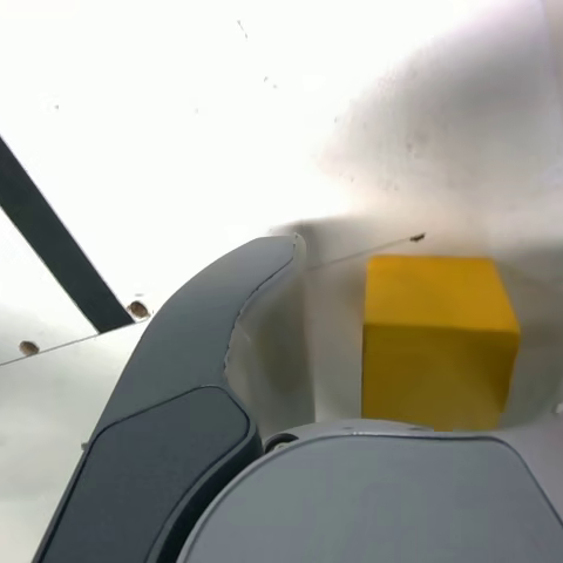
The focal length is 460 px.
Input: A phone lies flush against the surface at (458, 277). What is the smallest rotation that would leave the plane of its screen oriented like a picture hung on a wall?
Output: about 3 deg
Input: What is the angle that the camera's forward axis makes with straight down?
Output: about 33 deg
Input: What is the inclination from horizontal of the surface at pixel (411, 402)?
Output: about 10 deg
